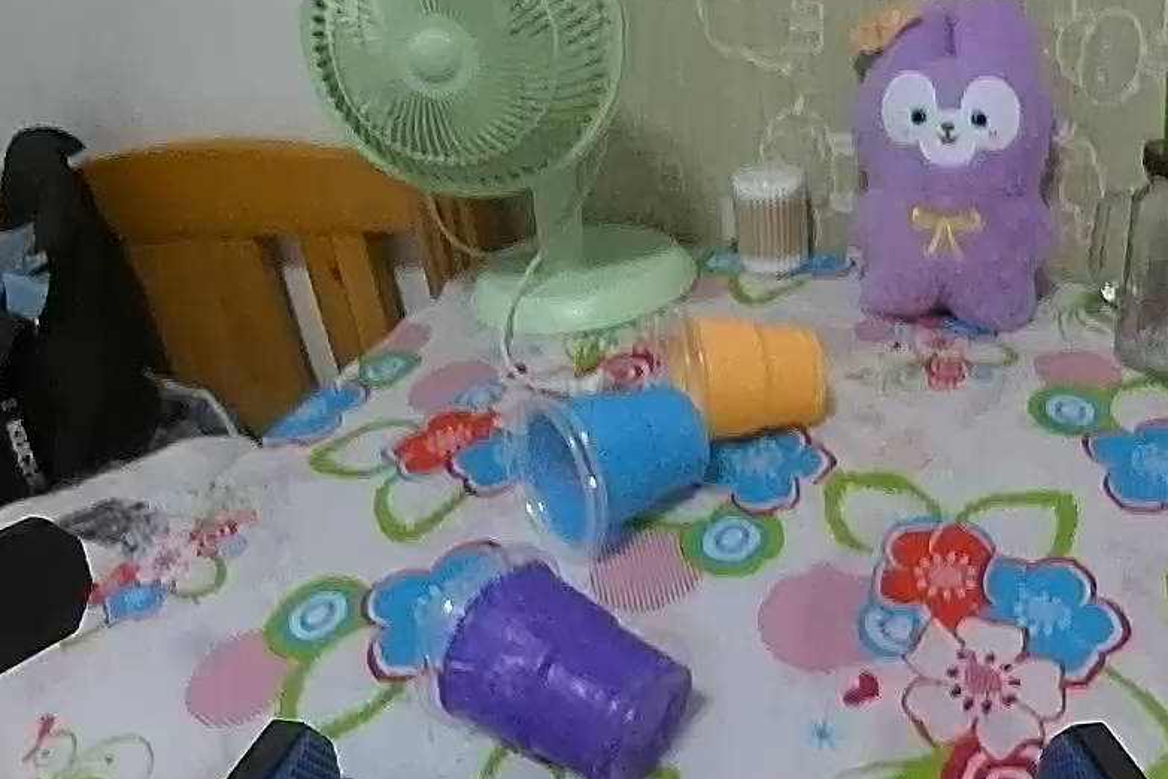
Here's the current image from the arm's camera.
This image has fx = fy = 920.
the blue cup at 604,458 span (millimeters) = 97
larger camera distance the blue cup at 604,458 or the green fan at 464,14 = green fan
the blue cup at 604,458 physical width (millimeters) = 65
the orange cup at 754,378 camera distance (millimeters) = 472
